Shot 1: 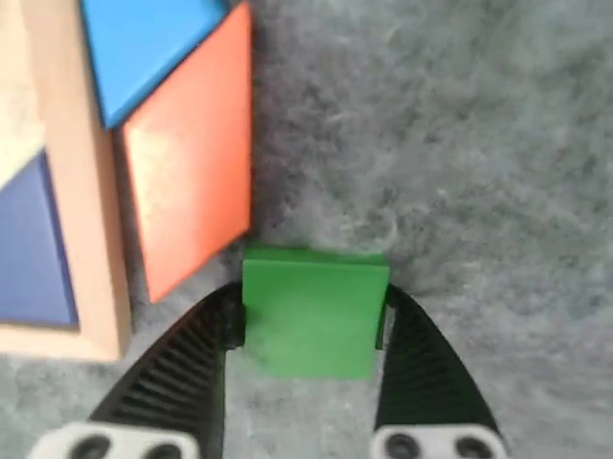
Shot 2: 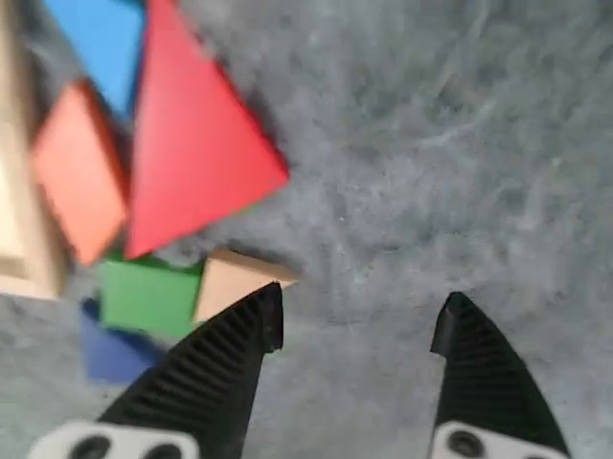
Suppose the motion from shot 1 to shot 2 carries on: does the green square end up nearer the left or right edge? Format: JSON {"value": "left"}
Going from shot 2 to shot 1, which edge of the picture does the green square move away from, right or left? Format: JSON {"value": "left"}
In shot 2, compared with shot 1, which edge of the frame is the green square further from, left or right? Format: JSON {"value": "right"}
